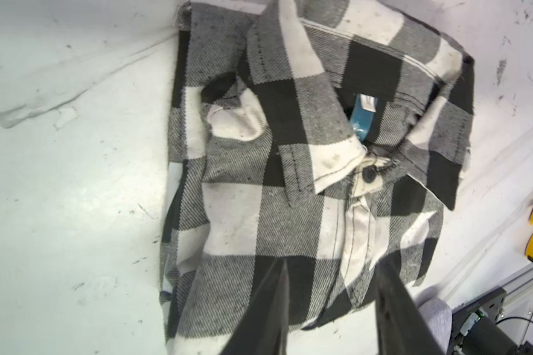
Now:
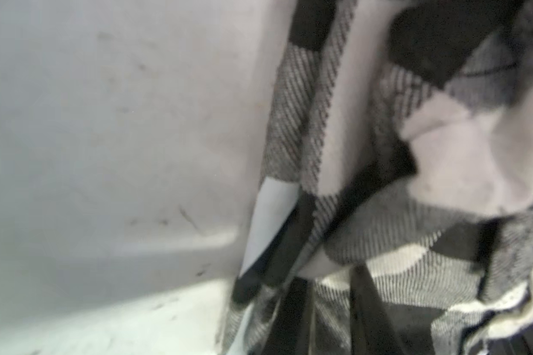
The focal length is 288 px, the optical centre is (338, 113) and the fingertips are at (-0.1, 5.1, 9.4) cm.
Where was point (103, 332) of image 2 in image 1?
[111, 276]
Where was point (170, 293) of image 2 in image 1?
[141, 254]
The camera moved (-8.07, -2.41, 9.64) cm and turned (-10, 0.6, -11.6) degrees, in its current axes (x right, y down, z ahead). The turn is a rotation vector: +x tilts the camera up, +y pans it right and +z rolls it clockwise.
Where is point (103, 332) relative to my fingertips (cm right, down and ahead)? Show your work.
Match in image 1: (111, 276)
Lens distortion: small
Without the rotation = (111, 276) rotated by (10, -0.6, 11.6) degrees = (99, 172)
Disparity in y = 172 - 332 = -160 px
Pixels from centre = 172 - 113 = 59 px
Depth = (focal length · move down - pixels from centre · move ahead) / disparity = (288 · (-2.41) - 59 · 9.64) / (-160) = (-694.08 - 568.76) / (-160) = -1262.84 / (-160) = 7.9 cm
Right of the camera ≈ -6.4 cm
Down from the camera ≈ 5.6 cm
Offset = (right, down, depth) - fingertips = (-6.4, 5.6, 7.9) - (-0.1, 5.1, 9.4) = (-6.3, 0.5, -1.5) cm
Would the fingertips close on that exact spot? no
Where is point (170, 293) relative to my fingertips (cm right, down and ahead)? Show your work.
Match in image 1: (141, 254)
Lens distortion: small
Without the rotation = (141, 254) rotated by (10, -0.6, 11.6) degrees = (129, 158)
Disparity in y = 158 - 293 = -135 px
Pixels from centre = 158 - 113 = 45 px
Depth = (focal length · move down - pixels from centre · move ahead) / disparity = (288 · (-2.41) - 45 · 9.64) / (-135) = (-694.08 - 433.8) / (-135) = -1127.88 / (-135) = 8.4 cm
Right of the camera ≈ -4.9 cm
Down from the camera ≈ 4.9 cm
Offset = (right, down, depth) - fingertips = (-4.9, 4.9, 8.4) - (-0.1, 5.1, 9.4) = (-4.8, -0.2, -1.0) cm
Would the fingertips close on that exact spot? maybe
